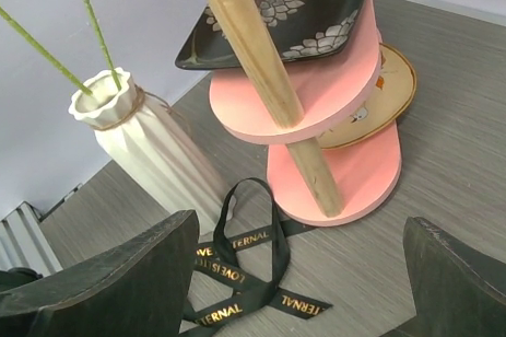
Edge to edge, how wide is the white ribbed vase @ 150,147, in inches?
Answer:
about 3.0 in
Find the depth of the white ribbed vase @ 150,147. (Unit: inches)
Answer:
about 17.8 in
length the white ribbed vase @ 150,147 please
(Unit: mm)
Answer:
about 221 mm
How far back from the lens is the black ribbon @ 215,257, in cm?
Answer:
about 54.9 cm
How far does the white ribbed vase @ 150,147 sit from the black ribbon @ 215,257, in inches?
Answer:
about 6.8 in
